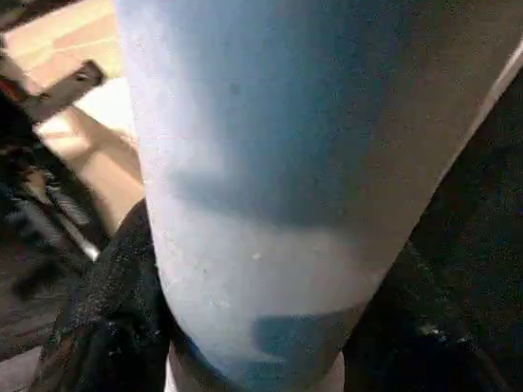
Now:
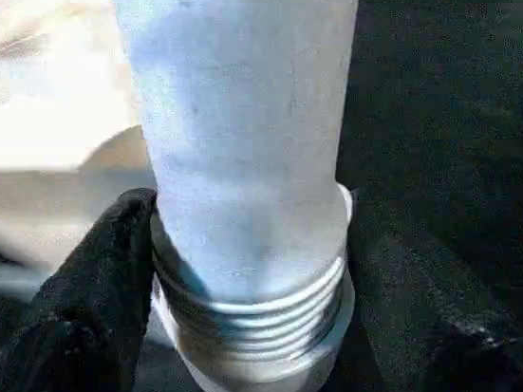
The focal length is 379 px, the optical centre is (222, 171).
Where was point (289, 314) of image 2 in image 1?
out of view
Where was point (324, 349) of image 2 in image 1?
out of view
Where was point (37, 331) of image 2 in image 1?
on the gripper
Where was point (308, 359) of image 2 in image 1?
out of view
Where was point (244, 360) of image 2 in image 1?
out of view
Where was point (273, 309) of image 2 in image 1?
out of view
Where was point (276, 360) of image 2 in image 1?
out of view
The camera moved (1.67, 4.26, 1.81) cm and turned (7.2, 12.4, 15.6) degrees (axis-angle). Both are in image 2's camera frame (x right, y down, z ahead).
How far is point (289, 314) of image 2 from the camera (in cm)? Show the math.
In image 1: out of view, so can't triangulate
Depth by eye ≈ 8.2 cm
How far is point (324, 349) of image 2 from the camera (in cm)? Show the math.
In image 1: out of view, so can't triangulate
Depth by eye ≈ 9.2 cm
